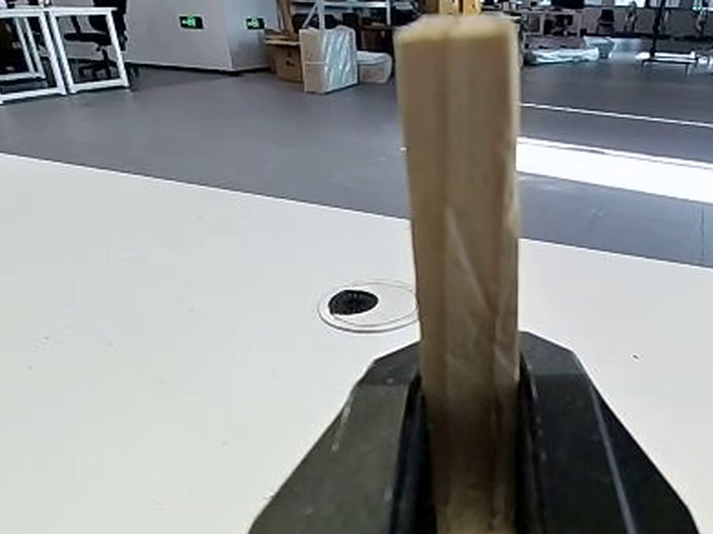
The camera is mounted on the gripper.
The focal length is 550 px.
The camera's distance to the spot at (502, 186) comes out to 0.06 m.
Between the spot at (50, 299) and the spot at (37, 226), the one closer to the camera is the spot at (50, 299).
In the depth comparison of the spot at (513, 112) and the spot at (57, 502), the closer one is the spot at (513, 112).
